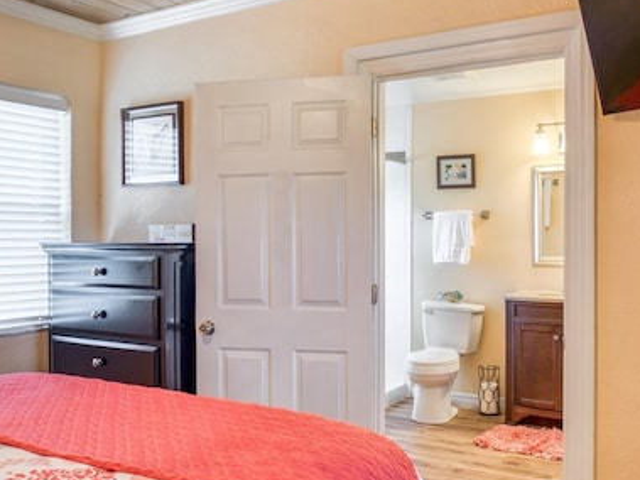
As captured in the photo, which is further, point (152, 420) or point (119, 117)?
point (119, 117)

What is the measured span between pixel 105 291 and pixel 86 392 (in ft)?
3.69

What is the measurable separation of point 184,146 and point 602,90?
78.5 inches

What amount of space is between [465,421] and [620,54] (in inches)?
117

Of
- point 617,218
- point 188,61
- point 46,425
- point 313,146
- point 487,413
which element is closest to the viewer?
point 46,425

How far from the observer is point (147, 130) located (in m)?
3.48

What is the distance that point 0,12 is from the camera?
312 cm

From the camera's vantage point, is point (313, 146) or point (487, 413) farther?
point (487, 413)

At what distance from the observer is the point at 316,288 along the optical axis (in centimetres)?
283

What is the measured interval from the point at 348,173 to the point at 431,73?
0.54m

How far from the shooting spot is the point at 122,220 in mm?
3576

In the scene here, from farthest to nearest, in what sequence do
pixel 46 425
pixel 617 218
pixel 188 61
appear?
pixel 188 61, pixel 617 218, pixel 46 425

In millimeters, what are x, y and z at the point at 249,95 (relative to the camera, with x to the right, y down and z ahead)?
(-324, -654, 2943)

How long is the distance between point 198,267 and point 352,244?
2.41 feet

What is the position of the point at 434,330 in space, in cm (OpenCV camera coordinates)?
(86, 68, 487)

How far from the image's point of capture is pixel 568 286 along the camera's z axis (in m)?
2.45

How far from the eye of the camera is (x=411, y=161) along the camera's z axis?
5.19 m

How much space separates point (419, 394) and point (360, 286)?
203 centimetres

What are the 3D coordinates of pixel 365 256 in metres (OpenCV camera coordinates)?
(0.19, 0.07, 2.76)

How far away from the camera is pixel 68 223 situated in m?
3.48

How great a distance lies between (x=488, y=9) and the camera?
8.51 ft

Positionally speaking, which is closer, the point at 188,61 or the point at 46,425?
the point at 46,425

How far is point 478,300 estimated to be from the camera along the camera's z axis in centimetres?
491
